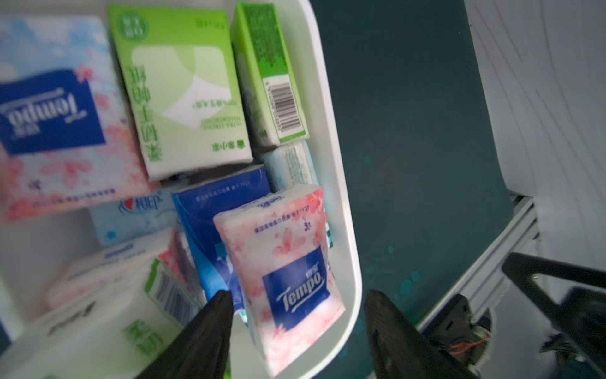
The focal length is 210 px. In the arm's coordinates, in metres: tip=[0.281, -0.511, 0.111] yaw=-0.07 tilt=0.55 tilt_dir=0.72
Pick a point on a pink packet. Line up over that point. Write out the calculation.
Pink packet: pixel (288, 249)
Where the gripper would land: (295, 296)
Error right in the image ~ -0.003 m
Error up in the image ~ 0.022 m
Image right, in the arm's axes = (cos(yaw), sin(yaw)) = (cos(-0.07), sin(-0.07)) = (0.998, -0.070)
Image up, in the arm's axes = (-sin(yaw), cos(yaw)) = (0.070, 0.998)
Move = error right * image right + error up * image up = -0.003 * (0.998, -0.070) + 0.022 * (0.070, 0.998) = (-0.001, 0.022) m
Target = tip + move = (0.281, -0.511) + (-0.001, 0.022) = (0.280, -0.489) m
Length of the move = sqrt((-0.001)**2 + 0.022**2) = 0.022 m
Already lined up (within 0.02 m)? 0.022 >= 0.02, so no
